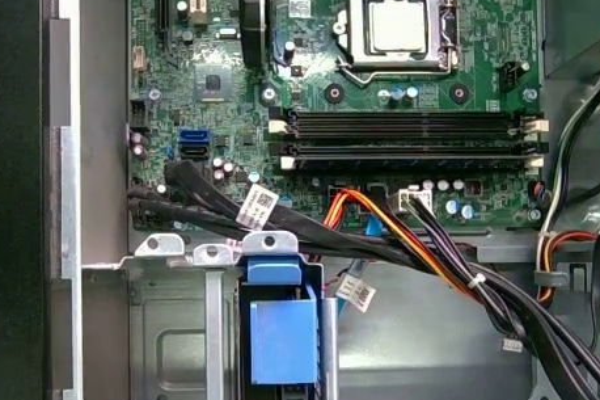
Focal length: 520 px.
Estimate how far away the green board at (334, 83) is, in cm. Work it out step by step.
Physical size ≈ 24.3 cm
Opposite edges: (131, 83), (537, 83)
Size in the image = 537 − 131 = 406 px
Distance from the camera = focal length × physical size / size in the image = 520 × 24.3 / 406 = 31.1 cm
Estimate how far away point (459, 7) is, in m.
0.31
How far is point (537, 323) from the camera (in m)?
0.23
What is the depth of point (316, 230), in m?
0.24
